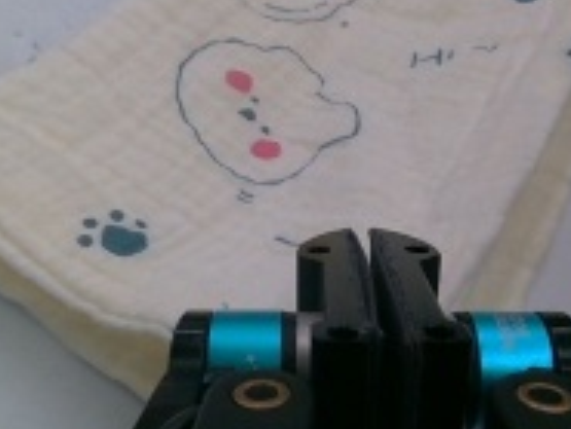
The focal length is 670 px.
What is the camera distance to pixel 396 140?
0.195m

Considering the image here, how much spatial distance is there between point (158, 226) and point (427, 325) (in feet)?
0.315

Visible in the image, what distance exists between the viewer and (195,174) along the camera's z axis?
176 millimetres

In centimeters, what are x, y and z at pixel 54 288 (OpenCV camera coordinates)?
(-4.5, 1.4, 12.9)

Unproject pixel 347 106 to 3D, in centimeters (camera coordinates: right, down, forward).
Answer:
(1.8, -3.2, 20.2)

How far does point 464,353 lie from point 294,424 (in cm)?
2.3

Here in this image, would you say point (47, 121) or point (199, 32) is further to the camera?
point (199, 32)

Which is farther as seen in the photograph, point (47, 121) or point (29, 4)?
point (29, 4)

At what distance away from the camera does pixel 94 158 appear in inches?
6.67

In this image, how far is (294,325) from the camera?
8.5 cm

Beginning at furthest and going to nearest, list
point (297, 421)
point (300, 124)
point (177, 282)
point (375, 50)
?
1. point (375, 50)
2. point (300, 124)
3. point (177, 282)
4. point (297, 421)

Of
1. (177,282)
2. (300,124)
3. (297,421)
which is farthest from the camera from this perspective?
(300,124)

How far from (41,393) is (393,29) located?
159mm

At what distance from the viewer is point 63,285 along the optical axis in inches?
5.12

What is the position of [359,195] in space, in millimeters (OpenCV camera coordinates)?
(20, -5, 179)

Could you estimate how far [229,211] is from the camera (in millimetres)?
170

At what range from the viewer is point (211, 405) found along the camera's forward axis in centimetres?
6.8

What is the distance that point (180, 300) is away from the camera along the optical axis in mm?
141

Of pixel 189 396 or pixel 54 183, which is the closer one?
pixel 189 396

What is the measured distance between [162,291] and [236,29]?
0.342 feet

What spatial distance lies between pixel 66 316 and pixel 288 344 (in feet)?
0.216

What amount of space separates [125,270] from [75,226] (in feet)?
0.053

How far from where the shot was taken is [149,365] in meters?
0.125
